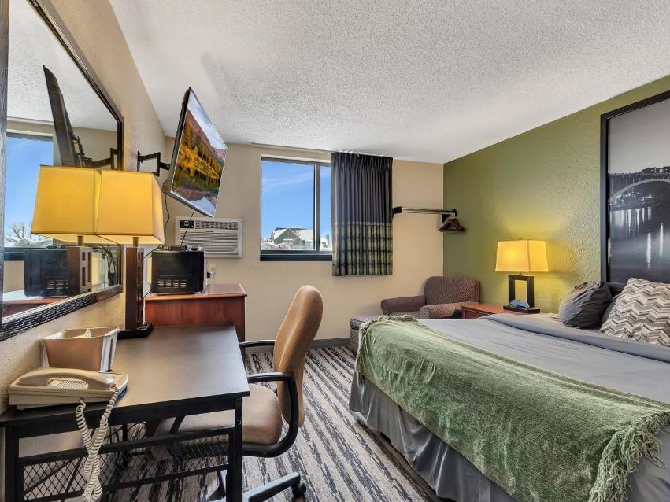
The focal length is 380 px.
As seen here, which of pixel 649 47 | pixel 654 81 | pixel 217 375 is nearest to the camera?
pixel 217 375

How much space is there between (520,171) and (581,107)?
84 cm

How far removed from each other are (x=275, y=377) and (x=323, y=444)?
1.08 m

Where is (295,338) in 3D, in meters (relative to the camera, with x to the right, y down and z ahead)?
(-0.17, 0.37, 1.63)

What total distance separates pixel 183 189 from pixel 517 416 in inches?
84.4

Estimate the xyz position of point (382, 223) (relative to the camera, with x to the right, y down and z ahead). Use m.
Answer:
(0.61, -0.36, 4.87)

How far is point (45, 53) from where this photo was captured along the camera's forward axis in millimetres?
1239

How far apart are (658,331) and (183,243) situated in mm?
4017

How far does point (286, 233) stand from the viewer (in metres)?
4.73

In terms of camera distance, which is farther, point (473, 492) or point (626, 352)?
point (626, 352)

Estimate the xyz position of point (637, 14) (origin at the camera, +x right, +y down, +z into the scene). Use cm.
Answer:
(161, -126, 202)

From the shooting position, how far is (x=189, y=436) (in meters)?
1.11

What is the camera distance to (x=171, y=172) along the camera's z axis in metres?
2.19

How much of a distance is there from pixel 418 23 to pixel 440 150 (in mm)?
2622

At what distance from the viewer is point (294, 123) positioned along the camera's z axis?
3716mm

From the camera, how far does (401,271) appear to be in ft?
16.6

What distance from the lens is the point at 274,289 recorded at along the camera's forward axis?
4.55 meters

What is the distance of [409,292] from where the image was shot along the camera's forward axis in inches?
202

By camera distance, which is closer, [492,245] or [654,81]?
[654,81]

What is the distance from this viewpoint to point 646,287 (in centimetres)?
246

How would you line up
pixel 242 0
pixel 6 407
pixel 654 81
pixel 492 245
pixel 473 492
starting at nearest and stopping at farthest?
pixel 6 407
pixel 473 492
pixel 242 0
pixel 654 81
pixel 492 245

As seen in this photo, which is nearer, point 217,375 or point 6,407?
point 6,407

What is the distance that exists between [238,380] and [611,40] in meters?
2.78
